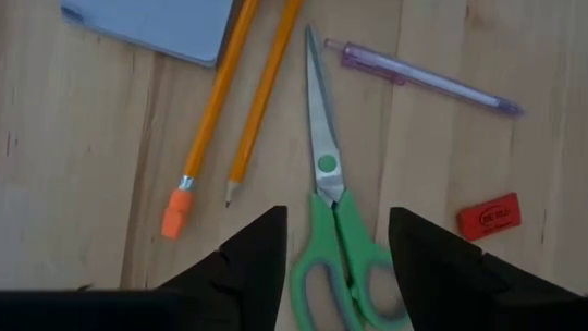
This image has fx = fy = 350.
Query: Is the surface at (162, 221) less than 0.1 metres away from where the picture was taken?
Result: no
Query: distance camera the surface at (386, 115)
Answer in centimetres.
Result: 21.8 centimetres
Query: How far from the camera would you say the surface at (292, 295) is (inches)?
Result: 7.9 inches
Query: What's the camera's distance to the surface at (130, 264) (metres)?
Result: 0.186 metres
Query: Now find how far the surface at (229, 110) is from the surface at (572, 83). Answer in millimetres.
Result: 251 millimetres
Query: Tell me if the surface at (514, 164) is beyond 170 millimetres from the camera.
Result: yes
